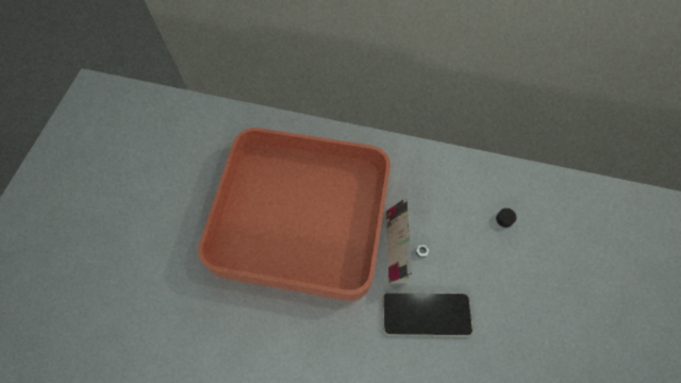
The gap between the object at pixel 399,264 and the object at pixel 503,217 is 7 inches.
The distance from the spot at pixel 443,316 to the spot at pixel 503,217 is 8 inches.
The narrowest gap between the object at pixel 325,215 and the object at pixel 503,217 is 8 inches.
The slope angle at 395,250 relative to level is 65 deg.
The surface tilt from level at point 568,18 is 90 deg.
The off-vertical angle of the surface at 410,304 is 90 deg.
